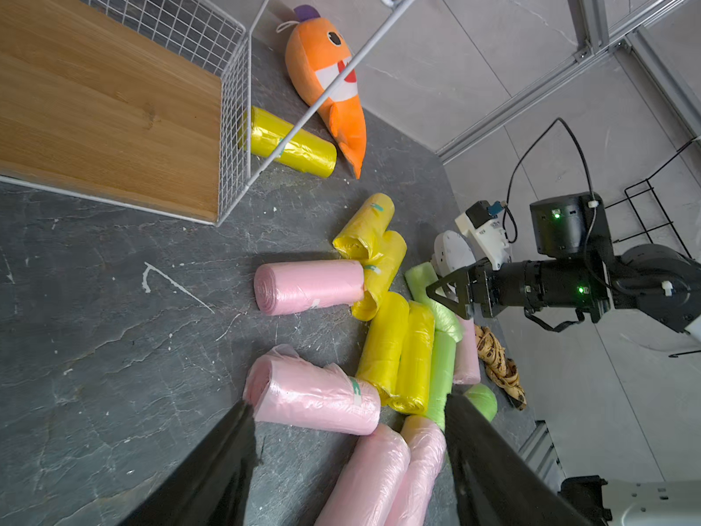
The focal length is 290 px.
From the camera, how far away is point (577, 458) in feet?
2.263

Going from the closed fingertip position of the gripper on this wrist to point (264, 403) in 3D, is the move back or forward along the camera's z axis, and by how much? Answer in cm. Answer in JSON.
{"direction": "forward", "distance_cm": 14.0}

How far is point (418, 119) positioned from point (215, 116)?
0.580 metres

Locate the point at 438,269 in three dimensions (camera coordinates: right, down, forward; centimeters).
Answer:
(17.4, 1.1, 58.2)

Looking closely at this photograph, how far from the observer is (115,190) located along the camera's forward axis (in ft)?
0.801

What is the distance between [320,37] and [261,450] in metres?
0.480

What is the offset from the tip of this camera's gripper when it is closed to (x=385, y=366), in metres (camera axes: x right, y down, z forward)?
(0.040, 0.065, 0.247)

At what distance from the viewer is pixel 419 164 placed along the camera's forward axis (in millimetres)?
754

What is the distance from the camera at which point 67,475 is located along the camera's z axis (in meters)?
0.184

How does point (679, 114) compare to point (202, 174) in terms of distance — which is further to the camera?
point (679, 114)

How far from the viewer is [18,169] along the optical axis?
0.206 meters

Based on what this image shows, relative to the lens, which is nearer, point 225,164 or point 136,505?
point 136,505

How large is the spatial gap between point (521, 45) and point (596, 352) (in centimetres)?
66.4

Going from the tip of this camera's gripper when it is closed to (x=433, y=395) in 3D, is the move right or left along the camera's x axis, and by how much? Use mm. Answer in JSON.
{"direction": "right", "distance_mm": 109}

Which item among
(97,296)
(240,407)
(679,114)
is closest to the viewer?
(240,407)

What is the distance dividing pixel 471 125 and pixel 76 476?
969 mm

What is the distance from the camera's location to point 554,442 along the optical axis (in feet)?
2.355

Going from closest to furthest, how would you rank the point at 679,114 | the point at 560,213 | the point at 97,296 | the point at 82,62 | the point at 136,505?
the point at 136,505 < the point at 97,296 < the point at 82,62 < the point at 560,213 < the point at 679,114

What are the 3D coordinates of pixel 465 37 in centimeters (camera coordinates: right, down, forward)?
(23.5, -43.0, 58.1)

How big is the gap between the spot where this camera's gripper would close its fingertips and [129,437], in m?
0.201

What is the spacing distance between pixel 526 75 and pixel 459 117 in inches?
6.76

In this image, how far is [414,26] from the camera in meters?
0.538

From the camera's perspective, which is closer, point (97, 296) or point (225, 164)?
point (97, 296)

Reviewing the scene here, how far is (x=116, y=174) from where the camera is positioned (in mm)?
248

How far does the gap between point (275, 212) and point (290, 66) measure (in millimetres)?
232

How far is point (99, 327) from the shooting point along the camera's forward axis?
0.216m

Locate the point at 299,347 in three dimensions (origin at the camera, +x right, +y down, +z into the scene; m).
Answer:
(-0.056, 0.086, 0.325)
